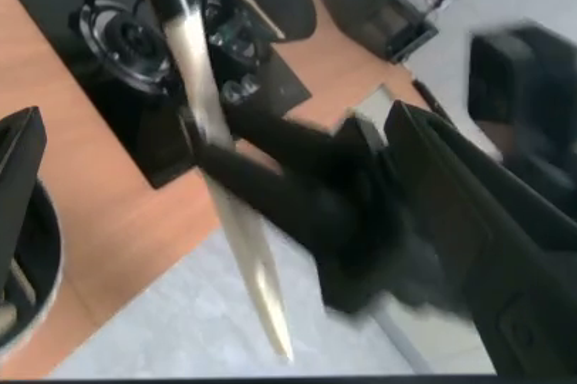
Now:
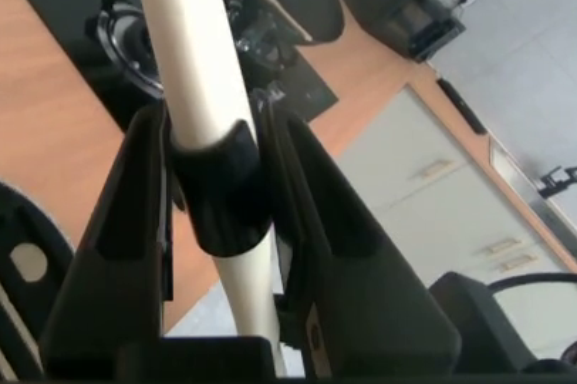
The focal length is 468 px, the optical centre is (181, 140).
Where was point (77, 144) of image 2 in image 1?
[58, 126]
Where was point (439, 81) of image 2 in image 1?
[414, 82]
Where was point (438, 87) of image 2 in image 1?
[413, 88]
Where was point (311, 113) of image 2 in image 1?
[285, 106]
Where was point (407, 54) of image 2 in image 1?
[383, 56]
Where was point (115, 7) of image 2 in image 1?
[97, 2]
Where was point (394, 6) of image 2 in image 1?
[370, 9]
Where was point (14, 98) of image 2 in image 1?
[0, 83]
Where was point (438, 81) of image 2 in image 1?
[413, 82]
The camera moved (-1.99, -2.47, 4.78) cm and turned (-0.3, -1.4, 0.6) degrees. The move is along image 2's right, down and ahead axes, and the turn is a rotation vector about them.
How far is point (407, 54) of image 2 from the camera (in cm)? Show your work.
In image 1: (383, 56)
Lens distortion: small
Without the rotation = (383, 56) rotated by (0.3, 1.4, -0.6) degrees = (396, 50)
Parallax in x = 396 - 407 = -11 px
Pixels from centre = 396 - 181 = 215 px
Depth = (focal length * move right - pixels from centre * move ahead) / parallax = (468 * (-1.99) - 215 * 4.78) / (-11) = (-931.32 - 1027.7) / (-11) = -1959.02 / (-11) = 178.1 cm
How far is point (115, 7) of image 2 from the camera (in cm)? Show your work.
In image 1: (97, 2)
Lens distortion: small
Without the rotation = (97, 2) rotated by (0.3, 1.4, -0.6) degrees = (107, 1)
Parallax in x = 107 - 115 = -8 px, too small to triangulate
Estimated depth: about 73.2 cm
